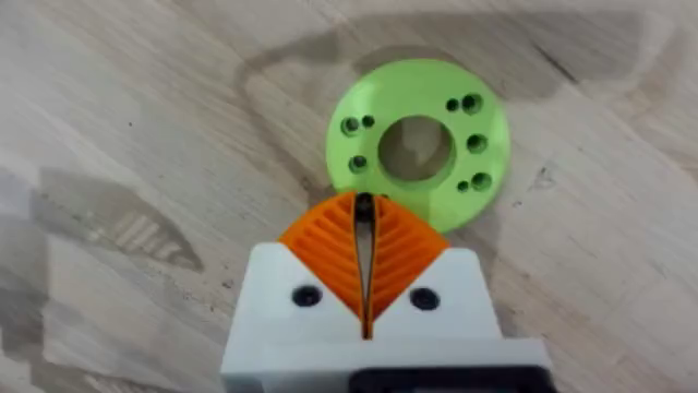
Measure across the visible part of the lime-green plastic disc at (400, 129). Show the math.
True size ≈ 8.7 cm
Endpoints: (338, 104), (505, 171)
Size in pixels = √((505 − 338)² + (171 − 104)²) = 180 px
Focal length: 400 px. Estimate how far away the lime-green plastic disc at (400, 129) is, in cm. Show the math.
Distance = focal length × true size / size in pixels = 400 × 8.7 / 180 = 19.3 cm
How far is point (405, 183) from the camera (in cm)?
21.0
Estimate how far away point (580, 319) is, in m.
0.24
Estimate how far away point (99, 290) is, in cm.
25.3
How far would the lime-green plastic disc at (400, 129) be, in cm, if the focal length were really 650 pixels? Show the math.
Distance = focal length × true size / size in pixels = 650 × 8.7 / 180 = 31.4 cm
